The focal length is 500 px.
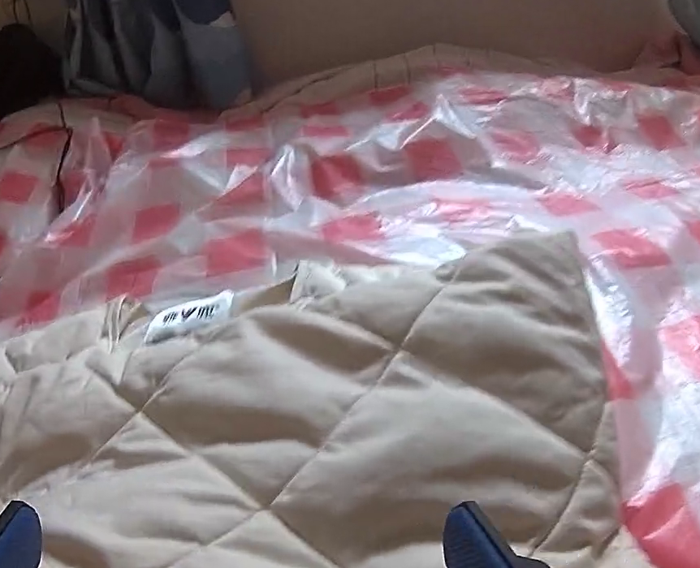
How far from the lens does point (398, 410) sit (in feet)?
0.705

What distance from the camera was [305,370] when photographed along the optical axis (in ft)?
0.776

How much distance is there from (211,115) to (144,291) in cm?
47.2

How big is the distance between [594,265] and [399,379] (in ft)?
0.642

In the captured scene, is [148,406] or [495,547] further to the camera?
[148,406]

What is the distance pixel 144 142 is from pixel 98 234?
0.200 meters

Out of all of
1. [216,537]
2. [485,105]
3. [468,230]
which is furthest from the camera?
[485,105]

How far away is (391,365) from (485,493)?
0.074m

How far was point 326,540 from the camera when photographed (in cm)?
18.5

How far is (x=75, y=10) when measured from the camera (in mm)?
716

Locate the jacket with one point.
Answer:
[241,454]

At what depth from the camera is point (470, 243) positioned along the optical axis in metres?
0.389

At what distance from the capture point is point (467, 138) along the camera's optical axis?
0.522 meters

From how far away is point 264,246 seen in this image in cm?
44.5

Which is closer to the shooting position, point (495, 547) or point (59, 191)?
point (495, 547)

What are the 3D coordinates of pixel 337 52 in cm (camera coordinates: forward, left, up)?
(86.9, 0.3, 43.4)

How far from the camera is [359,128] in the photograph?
58.6 centimetres

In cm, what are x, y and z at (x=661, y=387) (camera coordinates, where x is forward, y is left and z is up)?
(23.3, -17.5, -4.6)
